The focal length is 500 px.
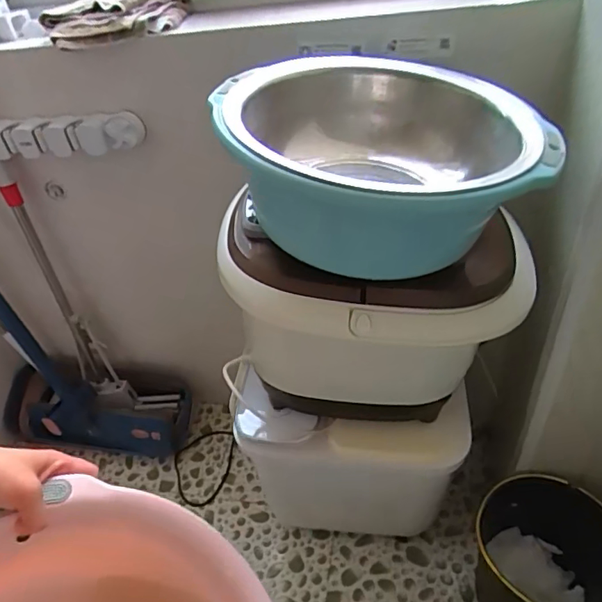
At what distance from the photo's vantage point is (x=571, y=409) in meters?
0.777

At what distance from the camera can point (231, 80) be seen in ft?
1.964

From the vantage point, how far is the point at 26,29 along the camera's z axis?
86.2 cm

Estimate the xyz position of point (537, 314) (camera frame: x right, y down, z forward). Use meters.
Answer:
(0.440, 0.025, 0.921)

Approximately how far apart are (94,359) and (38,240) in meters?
0.321

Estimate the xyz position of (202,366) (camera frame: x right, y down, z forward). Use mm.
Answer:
(-250, 167, 1260)

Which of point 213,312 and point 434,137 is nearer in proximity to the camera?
point 434,137

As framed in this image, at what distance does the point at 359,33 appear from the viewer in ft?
2.304

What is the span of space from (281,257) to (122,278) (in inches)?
25.73

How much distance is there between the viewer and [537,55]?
28.79 inches

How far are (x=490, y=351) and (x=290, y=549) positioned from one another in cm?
59.1

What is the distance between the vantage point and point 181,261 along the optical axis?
106.3 centimetres

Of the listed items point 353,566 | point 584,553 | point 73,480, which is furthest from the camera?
point 353,566

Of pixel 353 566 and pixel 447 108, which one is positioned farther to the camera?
pixel 353 566

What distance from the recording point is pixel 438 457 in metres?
0.770

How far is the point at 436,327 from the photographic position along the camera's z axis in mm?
563

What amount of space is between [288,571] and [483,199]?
2.859ft

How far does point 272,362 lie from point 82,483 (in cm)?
27.6

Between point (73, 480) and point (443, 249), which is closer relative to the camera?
point (73, 480)

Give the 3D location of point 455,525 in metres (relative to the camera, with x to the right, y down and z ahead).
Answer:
(0.324, 0.470, 1.038)

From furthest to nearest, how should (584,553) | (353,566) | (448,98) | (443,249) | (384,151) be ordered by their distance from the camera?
1. (353,566)
2. (584,553)
3. (384,151)
4. (448,98)
5. (443,249)

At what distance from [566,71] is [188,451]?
3.606 ft

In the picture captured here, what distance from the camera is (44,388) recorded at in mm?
1264
